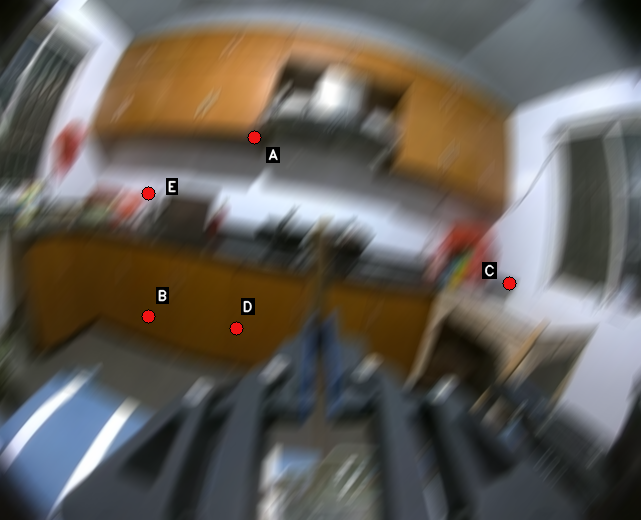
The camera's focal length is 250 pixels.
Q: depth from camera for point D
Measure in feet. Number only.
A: 4.3
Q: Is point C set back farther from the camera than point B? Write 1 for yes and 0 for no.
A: 1
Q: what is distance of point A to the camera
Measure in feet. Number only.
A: 4.7
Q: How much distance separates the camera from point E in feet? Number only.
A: 5.2
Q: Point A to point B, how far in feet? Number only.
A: 4.4
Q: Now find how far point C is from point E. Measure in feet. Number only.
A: 9.8
